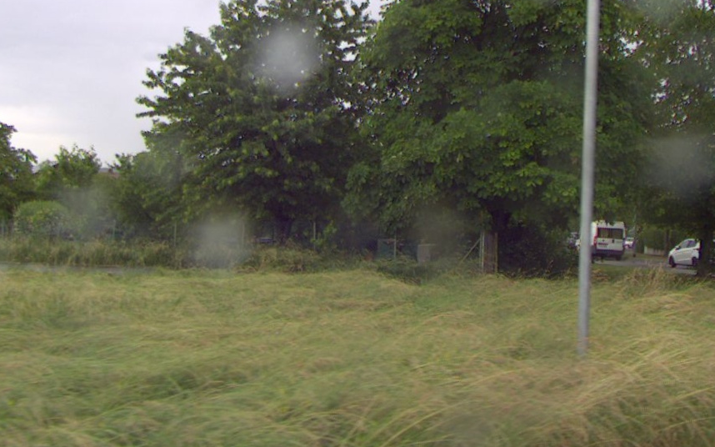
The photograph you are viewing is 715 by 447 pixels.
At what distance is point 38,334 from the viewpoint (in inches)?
315

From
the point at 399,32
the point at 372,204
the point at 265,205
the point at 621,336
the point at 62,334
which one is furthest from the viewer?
the point at 265,205

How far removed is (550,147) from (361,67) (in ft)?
18.1

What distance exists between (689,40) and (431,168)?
35.1ft

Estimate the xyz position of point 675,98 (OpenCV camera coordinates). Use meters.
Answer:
(9.84, -3.75, 26.21)

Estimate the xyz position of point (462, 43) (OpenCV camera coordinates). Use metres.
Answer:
(2.54, -4.21, 20.17)

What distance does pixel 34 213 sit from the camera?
3481 cm

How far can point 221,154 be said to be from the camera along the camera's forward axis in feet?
74.5

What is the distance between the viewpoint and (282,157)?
2271 centimetres

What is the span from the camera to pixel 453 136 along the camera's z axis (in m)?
18.7

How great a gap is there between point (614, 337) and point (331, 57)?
1959 cm

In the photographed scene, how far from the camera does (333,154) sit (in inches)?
950

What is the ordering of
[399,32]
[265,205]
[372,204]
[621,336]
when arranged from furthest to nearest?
[265,205], [372,204], [399,32], [621,336]

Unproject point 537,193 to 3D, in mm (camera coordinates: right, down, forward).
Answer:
(4123, -670, 19178)

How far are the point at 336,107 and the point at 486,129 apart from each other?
302 inches

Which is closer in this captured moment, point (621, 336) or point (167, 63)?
point (621, 336)

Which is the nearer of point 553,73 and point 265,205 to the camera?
point 553,73

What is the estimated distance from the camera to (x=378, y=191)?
21359 millimetres

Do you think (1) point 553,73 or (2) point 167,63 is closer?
(1) point 553,73

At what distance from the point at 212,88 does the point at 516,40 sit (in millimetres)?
9295

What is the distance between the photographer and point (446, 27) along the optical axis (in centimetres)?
1967

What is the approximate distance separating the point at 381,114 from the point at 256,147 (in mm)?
3363

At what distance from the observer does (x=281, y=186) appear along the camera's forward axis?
23.9 metres
